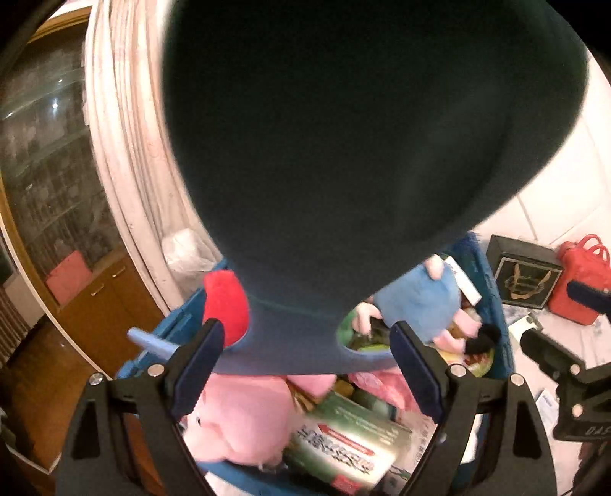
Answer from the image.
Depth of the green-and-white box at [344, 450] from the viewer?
roughly 0.151 metres

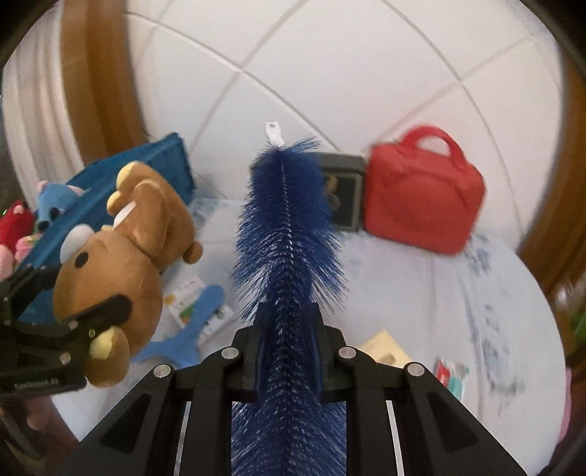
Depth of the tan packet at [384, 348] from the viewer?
roughly 0.324 metres

